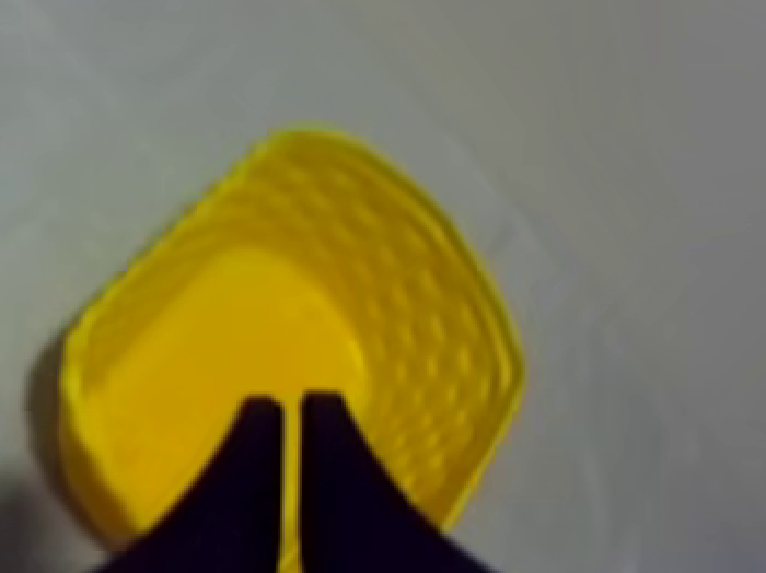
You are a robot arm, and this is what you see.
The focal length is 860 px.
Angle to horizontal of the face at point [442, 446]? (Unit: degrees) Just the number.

75

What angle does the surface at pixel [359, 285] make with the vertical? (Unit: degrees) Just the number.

10

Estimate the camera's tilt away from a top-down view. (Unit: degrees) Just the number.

41

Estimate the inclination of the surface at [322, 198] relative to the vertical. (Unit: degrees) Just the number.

6

